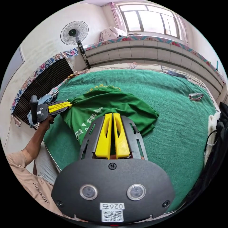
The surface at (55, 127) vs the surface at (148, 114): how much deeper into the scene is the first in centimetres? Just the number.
10.3

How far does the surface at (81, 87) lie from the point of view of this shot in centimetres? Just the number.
54.4

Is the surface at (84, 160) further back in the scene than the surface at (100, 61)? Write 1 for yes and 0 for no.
0

